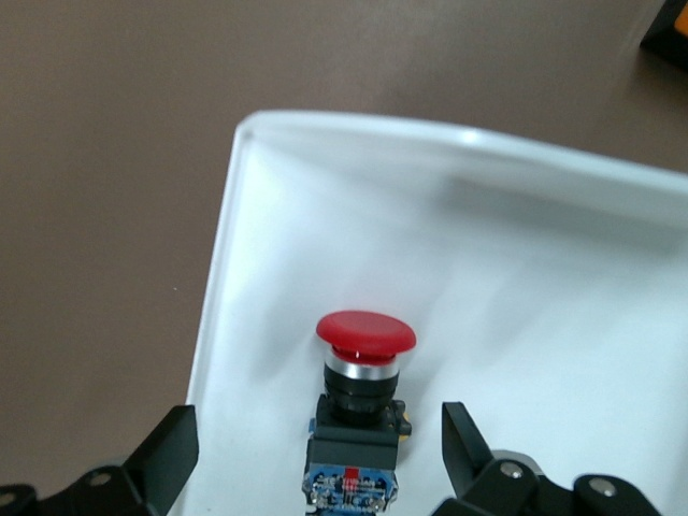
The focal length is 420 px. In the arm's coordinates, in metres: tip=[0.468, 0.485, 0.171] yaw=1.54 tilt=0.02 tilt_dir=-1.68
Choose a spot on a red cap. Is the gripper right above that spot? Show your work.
Red cap: pixel (363, 338)
Spot straight below the gripper: (325, 373)
Offset right in the image ≈ 0.019 m
Offset up in the image ≈ 0.020 m
Image right, in the arm's axes = (cos(yaw), sin(yaw)) = (cos(1.54), sin(1.54)) = (0.031, 1.000)
Image up, in the arm's axes = (-sin(yaw), cos(yaw)) = (-1.000, 0.031)
Move = offset right · image right + offset up · image up = 0.019 · (0.031, 1.000) + 0.020 · (-1.000, 0.031) = (-0.019, 0.020) m
New position = tip + move = (0.468, 0.485) + (-0.019, 0.020) = (0.449, 0.505) m
Distance to move = √((-0.019)² + 0.020²) = 0.028 m
Lined up (within 0.02 m)? 0.028 ≥ 0.02, so no
